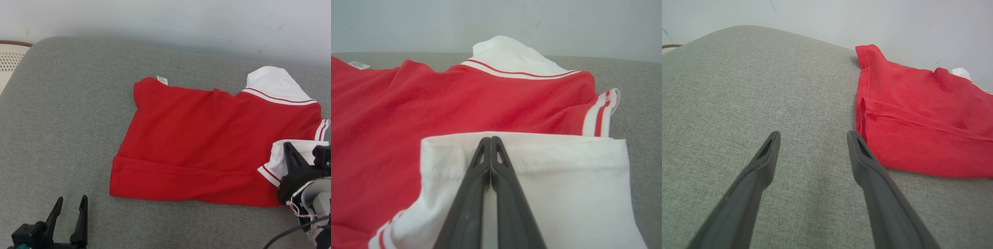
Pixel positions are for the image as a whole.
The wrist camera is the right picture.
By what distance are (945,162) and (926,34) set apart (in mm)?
495

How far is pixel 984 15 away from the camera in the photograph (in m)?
0.470

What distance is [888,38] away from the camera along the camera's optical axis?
531 millimetres

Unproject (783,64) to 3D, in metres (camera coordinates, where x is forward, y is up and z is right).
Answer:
(0.246, 0.090, -0.067)

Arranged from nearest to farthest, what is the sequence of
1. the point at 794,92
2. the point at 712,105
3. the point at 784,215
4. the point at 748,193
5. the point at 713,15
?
the point at 748,193 < the point at 784,215 < the point at 712,105 < the point at 794,92 < the point at 713,15

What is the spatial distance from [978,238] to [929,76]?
0.263 metres

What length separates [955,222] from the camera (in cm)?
15.0

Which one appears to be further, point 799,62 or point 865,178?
point 799,62

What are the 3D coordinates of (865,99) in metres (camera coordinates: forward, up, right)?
(0.182, 0.026, 0.039)

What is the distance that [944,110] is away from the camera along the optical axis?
242 mm

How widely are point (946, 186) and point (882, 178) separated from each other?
138mm

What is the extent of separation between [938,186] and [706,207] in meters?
0.200

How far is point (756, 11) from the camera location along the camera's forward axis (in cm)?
49.9

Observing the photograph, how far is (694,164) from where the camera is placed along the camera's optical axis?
4.92 inches

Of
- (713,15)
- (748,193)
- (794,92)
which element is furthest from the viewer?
(713,15)

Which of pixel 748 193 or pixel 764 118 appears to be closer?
pixel 748 193

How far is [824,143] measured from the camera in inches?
6.52

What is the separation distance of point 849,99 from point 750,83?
125mm

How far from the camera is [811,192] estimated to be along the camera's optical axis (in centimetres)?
13.7

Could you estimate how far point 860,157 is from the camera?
0.271ft

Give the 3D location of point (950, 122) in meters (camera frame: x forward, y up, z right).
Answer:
(0.219, 0.003, 0.152)

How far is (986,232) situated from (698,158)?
0.256 m

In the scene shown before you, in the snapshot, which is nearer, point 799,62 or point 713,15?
point 799,62
